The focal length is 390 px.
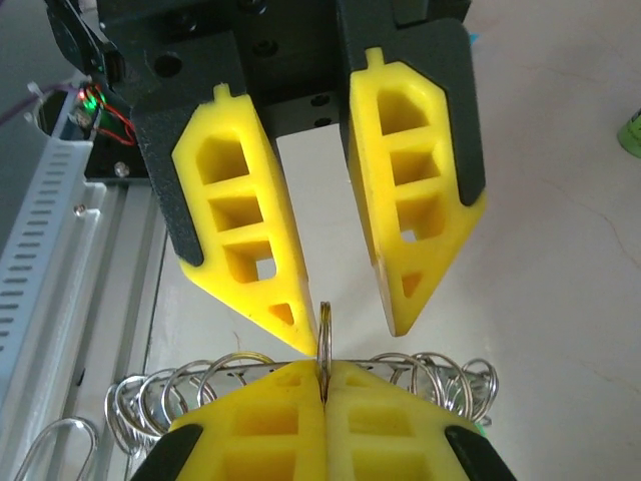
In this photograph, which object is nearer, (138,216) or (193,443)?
(193,443)

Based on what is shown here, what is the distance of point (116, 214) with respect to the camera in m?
0.349

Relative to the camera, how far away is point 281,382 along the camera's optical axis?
79 mm

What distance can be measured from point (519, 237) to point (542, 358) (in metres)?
0.108

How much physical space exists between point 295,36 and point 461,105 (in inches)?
1.75

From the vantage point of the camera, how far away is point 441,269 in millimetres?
92

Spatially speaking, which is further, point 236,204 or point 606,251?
point 606,251

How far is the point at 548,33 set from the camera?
1.697ft

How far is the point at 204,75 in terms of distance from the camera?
88mm

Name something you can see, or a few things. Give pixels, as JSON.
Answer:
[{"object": "small split ring", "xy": [324, 326]}]

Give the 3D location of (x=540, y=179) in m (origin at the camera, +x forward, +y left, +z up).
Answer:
(0.392, -0.222, 0.061)

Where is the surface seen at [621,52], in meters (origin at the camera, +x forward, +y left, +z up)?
(0.506, -0.392, 0.243)

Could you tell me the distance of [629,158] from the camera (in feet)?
1.354

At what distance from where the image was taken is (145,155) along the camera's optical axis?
0.088m

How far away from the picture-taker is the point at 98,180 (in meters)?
0.360

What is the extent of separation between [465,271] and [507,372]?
8.6 centimetres

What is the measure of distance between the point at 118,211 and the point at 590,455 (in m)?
0.414
